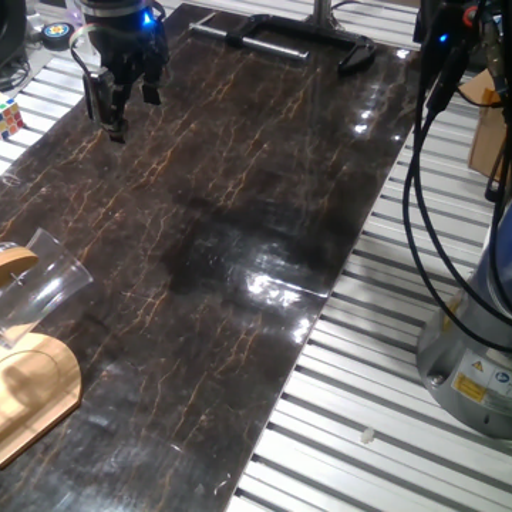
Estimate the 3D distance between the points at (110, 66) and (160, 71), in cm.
10.0
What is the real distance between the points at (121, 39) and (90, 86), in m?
0.062
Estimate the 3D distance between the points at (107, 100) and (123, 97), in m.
0.026
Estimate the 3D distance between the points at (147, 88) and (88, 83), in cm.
13.4
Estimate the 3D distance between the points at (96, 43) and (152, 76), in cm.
11.7
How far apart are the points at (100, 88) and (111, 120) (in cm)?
5.3
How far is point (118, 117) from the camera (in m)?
0.767
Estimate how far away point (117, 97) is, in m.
0.757
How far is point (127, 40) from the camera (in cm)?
70.8
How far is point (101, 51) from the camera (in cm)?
72.4
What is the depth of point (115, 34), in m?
0.702
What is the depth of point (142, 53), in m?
0.762
